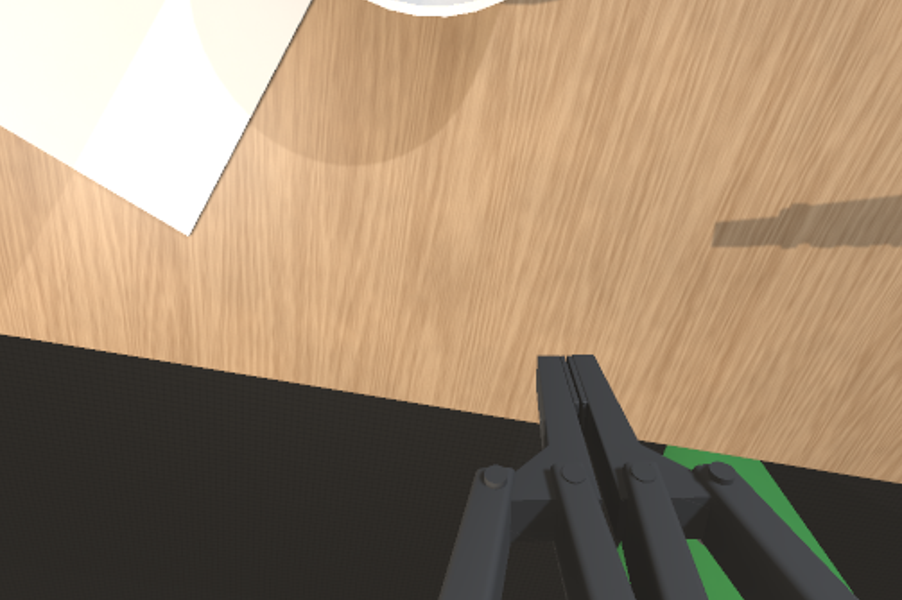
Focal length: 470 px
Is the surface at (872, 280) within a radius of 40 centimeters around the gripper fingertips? Yes
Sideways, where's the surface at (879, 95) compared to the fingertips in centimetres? Right by 14.5 centimeters
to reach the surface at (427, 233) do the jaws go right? No
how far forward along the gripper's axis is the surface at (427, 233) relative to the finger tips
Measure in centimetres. Around 9.9 centimeters
